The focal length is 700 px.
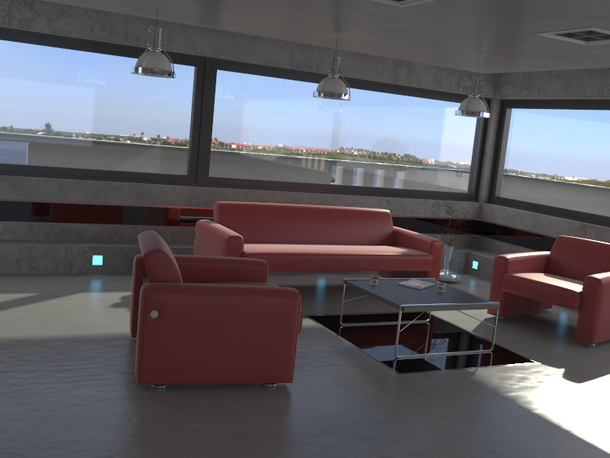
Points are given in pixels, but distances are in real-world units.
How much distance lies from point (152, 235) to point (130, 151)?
3273 millimetres

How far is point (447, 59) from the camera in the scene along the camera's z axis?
7.51m

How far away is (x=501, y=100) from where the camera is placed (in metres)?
9.94

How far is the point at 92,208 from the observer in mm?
7731

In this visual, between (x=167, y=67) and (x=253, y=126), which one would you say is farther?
(x=253, y=126)

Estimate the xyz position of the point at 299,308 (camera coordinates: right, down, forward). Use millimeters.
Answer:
(-36, 526, 4642)

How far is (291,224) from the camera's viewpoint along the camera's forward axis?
310 inches

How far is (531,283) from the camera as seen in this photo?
22.3 feet

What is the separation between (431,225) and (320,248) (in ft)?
9.39

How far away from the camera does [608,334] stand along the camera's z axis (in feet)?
21.6

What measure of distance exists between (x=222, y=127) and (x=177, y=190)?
0.94m

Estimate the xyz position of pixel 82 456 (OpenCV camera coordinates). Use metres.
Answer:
(-1.11, 1.14, 3.52)

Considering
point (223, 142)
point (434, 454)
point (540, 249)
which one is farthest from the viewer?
point (540, 249)

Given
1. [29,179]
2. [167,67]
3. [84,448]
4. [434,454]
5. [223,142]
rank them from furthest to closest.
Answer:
[223,142] > [29,179] > [167,67] > [434,454] > [84,448]

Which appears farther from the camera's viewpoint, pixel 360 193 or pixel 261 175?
pixel 360 193

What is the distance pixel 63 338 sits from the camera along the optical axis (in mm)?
5316

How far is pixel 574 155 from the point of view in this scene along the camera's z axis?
8.81 m

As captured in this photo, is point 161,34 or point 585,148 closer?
point 161,34

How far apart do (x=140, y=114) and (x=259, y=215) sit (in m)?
1.79

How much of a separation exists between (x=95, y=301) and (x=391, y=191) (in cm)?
449

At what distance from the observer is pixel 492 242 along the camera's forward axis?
985 cm

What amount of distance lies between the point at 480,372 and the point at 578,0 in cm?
282

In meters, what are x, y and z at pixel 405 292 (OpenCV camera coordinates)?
(0.88, 0.55, 6.09)
